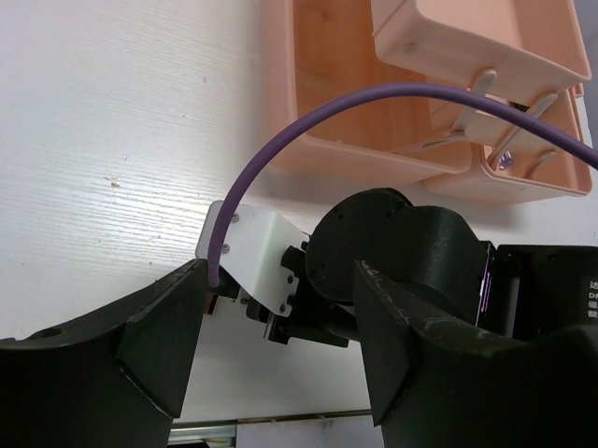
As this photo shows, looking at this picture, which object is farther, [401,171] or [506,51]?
[401,171]

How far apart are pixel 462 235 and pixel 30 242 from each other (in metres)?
0.326

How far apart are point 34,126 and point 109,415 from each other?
33.8cm

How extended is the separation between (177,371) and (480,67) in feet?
0.872

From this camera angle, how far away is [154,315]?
0.313 feet

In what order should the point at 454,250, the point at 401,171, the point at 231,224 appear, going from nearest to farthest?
the point at 454,250 → the point at 231,224 → the point at 401,171

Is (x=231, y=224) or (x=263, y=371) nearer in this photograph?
(x=231, y=224)

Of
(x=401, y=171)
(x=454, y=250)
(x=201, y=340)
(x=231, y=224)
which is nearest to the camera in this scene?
(x=454, y=250)

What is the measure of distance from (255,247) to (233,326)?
169mm

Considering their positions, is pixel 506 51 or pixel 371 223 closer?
pixel 371 223

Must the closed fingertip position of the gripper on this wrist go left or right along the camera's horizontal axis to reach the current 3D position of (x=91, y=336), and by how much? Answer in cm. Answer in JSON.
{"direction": "left", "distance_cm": 3.5}

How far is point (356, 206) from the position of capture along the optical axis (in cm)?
17.3

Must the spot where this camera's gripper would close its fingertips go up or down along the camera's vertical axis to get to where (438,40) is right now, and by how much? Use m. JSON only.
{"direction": "up", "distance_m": 0.132}

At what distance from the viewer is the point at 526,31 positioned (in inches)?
17.51

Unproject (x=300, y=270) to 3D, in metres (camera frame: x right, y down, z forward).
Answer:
(0.006, 0.028, 0.242)

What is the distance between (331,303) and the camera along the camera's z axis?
24.3 centimetres

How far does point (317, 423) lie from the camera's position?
1.213ft

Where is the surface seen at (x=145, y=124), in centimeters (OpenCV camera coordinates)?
(-14.6, -10.2, 36.2)

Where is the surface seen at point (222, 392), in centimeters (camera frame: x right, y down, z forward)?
(-6.5, 15.5, 34.2)

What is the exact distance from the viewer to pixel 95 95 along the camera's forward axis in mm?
348

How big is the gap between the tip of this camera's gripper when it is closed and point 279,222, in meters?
0.079

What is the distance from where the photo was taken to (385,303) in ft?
0.320

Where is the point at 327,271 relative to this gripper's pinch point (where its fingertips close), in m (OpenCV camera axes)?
(0.021, 0.003, 0.017)

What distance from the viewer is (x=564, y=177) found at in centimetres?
50.8

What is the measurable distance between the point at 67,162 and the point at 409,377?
0.349m

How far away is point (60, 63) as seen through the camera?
1.119ft

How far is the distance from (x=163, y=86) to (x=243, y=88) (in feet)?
0.287
